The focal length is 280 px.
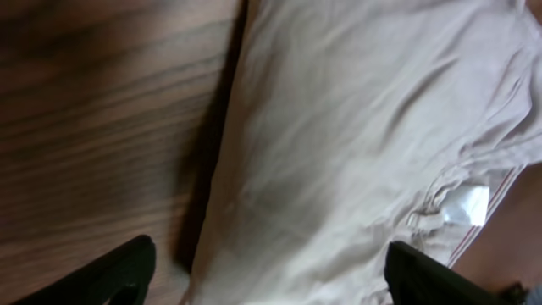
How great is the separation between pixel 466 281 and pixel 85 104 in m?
0.16

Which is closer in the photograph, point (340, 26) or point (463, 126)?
point (340, 26)

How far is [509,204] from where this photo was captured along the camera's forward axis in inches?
14.28

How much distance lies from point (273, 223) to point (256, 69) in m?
0.10

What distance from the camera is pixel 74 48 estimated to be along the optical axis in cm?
12.1

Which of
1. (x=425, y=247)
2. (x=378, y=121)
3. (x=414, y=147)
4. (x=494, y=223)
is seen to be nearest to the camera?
(x=378, y=121)

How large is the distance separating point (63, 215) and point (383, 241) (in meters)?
0.23

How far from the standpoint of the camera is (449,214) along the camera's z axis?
27.3 cm

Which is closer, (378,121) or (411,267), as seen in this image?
(411,267)

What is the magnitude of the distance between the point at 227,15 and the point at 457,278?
14.1 cm

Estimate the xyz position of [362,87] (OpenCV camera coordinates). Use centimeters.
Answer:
(5.7, -4.2, 17.3)

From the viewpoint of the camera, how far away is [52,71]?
121 millimetres

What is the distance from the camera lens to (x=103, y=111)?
0.444 feet

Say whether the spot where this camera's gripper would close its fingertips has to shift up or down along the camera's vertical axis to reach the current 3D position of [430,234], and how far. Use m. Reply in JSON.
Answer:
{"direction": "down", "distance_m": 0.047}

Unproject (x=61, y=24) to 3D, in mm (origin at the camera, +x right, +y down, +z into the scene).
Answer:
(-90, -55, 116)

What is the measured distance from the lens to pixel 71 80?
12.5 cm

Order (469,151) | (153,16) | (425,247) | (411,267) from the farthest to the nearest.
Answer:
(425,247)
(469,151)
(153,16)
(411,267)

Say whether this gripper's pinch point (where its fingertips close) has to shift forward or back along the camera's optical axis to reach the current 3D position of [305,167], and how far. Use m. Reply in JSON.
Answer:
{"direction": "forward", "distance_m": 0.079}

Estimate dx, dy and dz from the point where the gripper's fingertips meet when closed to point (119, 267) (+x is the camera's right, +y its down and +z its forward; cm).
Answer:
(-4.0, -0.3, -2.2)

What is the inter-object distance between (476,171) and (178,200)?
0.27 m

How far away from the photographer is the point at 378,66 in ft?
0.57

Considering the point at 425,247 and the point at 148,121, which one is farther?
the point at 425,247

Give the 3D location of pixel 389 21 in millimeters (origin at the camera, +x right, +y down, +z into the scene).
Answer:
(70, -80, 165)

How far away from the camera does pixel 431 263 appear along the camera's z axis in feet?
0.24

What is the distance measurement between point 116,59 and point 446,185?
27.8 centimetres

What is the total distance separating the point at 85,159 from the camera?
14.1 centimetres

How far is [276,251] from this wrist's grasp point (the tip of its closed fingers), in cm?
9.2
